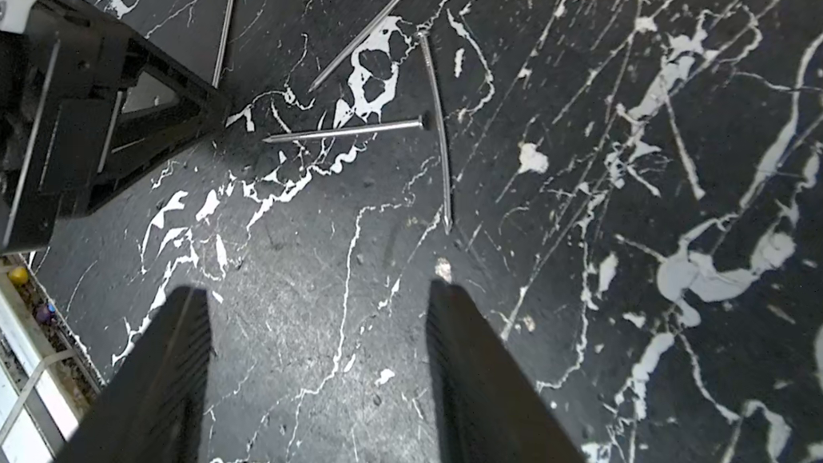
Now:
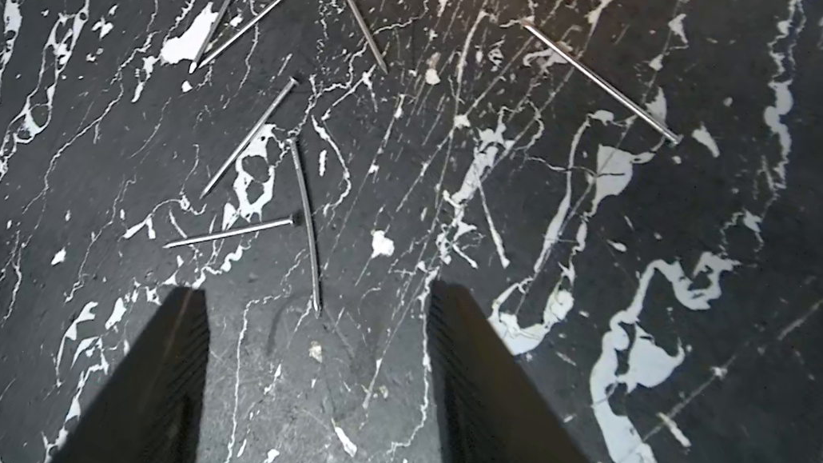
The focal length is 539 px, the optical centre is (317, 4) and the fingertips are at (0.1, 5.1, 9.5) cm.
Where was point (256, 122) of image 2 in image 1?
[378, 14]
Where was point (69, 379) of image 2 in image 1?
[155, 267]
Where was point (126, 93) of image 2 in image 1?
out of view
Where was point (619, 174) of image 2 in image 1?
out of view
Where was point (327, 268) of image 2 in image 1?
[461, 179]
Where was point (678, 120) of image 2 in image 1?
out of view
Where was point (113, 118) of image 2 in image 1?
[210, 1]
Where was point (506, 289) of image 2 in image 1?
[699, 223]
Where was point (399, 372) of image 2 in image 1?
[548, 304]
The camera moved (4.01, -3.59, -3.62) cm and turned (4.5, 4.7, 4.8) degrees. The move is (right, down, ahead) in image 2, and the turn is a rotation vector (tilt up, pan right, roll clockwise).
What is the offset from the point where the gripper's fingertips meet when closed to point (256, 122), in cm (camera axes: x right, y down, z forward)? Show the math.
Same point in image 1: (378, 14)
Lens distortion: small
With the camera's turn undone = (378, 14) rotated by (-4.5, -4.7, -4.8) degrees = (336, 53)
Disparity in x = 336 - 256 = 80 px
Pixels from centre = 336 - 317 = 19 px
Depth = (focal length * move right - pixels from centre * move ahead) / disparity = (539 * 4.01 - 19 * (-3.62)) / 80 = (2161.39 - (-68.78)) / 80 = 2230.17 / 80 = 27.9 cm
Right of the camera ~ -3.1 cm
Down from the camera ~ 5.7 cm
Offset = (right, down, depth) - fingertips = (-3.1, 5.7, 27.9) - (0.1, 5.1, 9.5) = (-3.2, 0.6, 18.4) cm
Between the fingers? no
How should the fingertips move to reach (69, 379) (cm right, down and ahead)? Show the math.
Same point in image 1: (155, 267)
Lens distortion: small
With the camera's turn undone = (155, 267) rotated by (-4.5, -4.7, -4.8) degrees = (123, 346)
Disparity in x = 123 - 69 = 54 px
Pixels from centre = 123 - 317 = -194 px
Depth = (focal length * move right - pixels from centre * move ahead) / disparity = (539 * 4.01 - (-194) * (-3.62)) / 54 = (2161.39 - 702.28) / 54 = 1459.11 / 54 = 27.0 cm
Right of the camera ~ -12.4 cm
Down from the camera ~ 17.5 cm
Offset = (right, down, depth) - fingertips = (-12.4, 17.5, 27.0) - (0.1, 5.1, 9.5) = (-12.5, 12.4, 17.5) cm
Between the fingers? no
